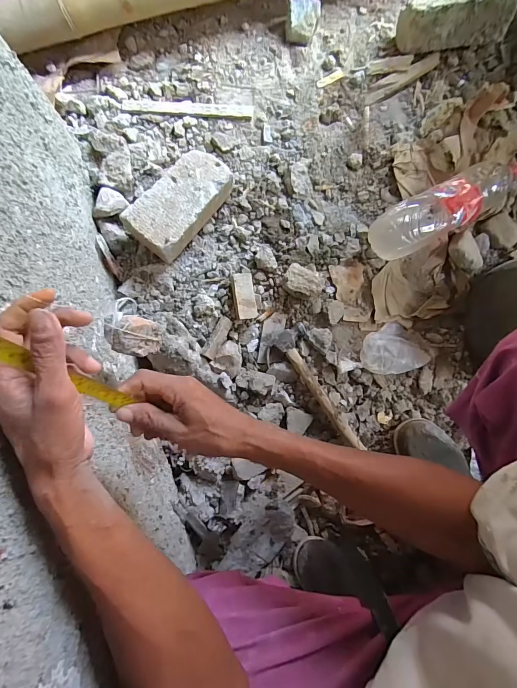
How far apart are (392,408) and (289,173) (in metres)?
0.50

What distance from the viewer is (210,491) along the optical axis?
2.262ft

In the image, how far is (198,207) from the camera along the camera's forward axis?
0.62 meters

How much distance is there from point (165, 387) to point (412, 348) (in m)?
0.51

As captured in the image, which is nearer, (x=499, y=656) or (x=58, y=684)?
(x=499, y=656)

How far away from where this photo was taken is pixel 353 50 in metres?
0.75

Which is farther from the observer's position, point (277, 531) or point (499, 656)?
point (277, 531)

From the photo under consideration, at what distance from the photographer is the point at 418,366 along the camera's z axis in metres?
0.68

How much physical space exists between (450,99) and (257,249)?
1.705ft

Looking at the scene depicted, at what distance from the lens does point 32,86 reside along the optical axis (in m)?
0.56

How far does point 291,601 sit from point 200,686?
6.65 inches

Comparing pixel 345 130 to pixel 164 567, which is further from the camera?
pixel 345 130

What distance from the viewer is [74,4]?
650 millimetres

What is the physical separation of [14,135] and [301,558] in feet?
2.68

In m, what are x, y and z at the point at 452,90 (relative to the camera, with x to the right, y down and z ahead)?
(0.407, -0.534, 0.739)

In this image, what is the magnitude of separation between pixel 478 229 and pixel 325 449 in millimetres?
647

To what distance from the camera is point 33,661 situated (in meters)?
0.25

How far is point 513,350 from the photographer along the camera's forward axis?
1.116ft

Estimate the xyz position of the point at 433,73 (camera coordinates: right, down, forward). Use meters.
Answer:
(0.371, -0.576, 0.746)

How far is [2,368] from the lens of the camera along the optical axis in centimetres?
24.5

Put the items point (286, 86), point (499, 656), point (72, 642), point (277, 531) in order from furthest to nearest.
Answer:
1. point (286, 86)
2. point (277, 531)
3. point (72, 642)
4. point (499, 656)

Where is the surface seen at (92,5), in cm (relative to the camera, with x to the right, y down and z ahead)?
(-32.4, -65.9, 65.9)

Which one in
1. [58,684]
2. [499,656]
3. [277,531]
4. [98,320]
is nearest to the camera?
[499,656]
